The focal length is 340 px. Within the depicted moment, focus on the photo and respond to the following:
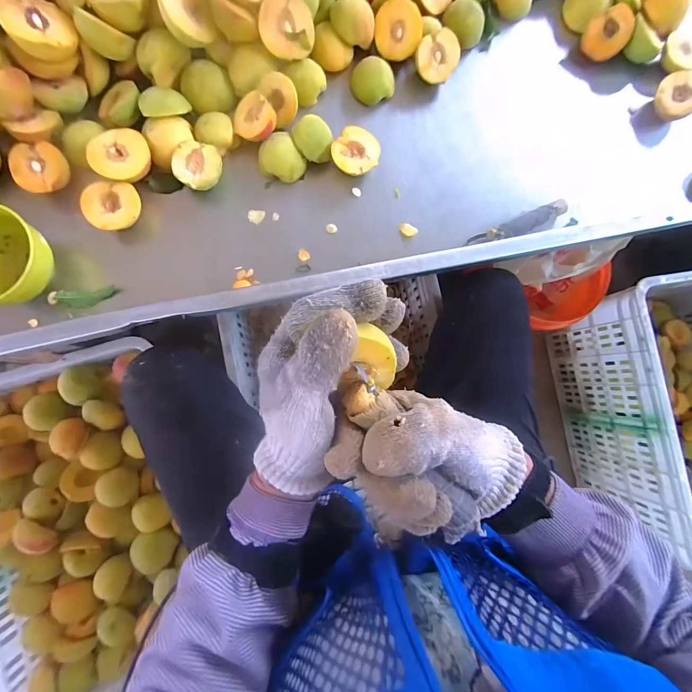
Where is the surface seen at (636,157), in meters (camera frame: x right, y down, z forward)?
(0.406, -0.263, 0.481)

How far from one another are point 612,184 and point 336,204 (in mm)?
383

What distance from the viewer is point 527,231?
438mm

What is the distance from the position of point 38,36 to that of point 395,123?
0.40 metres

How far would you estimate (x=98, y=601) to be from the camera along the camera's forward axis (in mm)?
555

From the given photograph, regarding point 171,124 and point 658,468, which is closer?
point 171,124

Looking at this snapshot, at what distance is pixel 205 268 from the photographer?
446 mm

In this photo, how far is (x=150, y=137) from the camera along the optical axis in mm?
419

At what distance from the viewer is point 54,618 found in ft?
1.73

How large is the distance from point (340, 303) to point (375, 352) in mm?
37

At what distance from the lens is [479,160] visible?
1.584ft

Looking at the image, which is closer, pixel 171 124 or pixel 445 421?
pixel 445 421

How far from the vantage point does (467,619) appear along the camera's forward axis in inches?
6.99

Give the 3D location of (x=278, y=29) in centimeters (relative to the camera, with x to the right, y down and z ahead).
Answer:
(-8.1, -37.7, 41.0)

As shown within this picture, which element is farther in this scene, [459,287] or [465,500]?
[459,287]

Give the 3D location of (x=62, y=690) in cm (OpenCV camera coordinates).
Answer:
(-43.3, 52.7, 52.6)

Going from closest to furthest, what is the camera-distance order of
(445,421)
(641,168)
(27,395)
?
(445,421) < (641,168) < (27,395)

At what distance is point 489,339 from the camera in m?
0.42

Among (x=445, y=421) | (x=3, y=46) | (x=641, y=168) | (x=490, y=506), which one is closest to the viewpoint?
(x=445, y=421)

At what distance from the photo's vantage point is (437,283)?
1.855 feet

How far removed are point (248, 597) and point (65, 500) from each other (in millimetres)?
489

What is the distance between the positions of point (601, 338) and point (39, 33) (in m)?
0.96

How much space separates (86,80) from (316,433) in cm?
53.0
